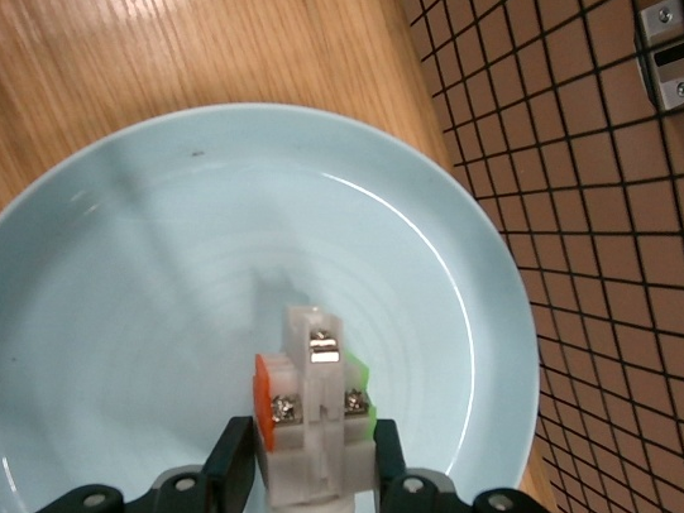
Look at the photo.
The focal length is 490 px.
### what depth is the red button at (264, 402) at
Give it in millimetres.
130

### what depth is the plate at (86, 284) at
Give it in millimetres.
141

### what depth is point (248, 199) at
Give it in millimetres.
155

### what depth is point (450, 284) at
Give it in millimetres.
176

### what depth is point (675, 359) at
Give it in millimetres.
123

